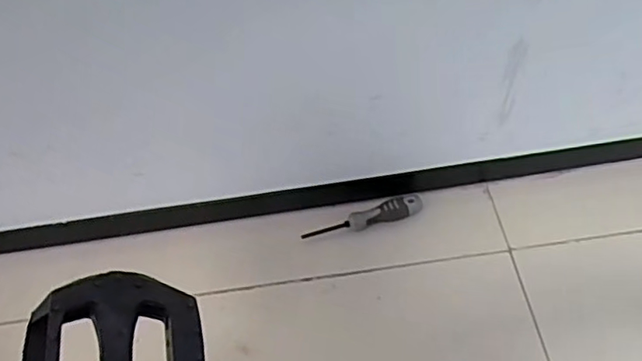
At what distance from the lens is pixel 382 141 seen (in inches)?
35.78

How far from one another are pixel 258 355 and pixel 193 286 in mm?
241

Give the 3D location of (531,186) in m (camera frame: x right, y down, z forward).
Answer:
(0.338, 0.009, 0.951)

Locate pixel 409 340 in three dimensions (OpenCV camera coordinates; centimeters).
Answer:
(12.1, 21.9, 81.0)

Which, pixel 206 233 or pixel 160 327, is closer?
pixel 160 327

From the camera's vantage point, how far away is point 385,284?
861mm

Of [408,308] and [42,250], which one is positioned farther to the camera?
[42,250]

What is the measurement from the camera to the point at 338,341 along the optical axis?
820 mm

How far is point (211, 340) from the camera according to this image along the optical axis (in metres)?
0.818

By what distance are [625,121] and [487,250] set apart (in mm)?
307

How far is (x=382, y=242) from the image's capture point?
2.937ft

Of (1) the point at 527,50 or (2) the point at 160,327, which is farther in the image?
(1) the point at 527,50

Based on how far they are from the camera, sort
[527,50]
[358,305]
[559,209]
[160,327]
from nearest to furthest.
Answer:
1. [160,327]
2. [527,50]
3. [358,305]
4. [559,209]

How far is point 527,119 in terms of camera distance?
0.830 meters

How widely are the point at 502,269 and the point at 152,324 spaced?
24.31 inches

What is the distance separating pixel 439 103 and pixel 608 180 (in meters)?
0.318

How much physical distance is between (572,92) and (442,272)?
315 mm

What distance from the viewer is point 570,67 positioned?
821mm

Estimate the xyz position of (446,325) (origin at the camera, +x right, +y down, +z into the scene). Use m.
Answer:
(0.173, 0.200, 0.816)

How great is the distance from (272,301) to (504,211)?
38.3 centimetres

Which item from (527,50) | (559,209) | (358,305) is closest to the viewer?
(527,50)

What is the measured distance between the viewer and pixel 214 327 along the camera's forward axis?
32.89 inches

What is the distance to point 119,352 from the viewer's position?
1.070 feet
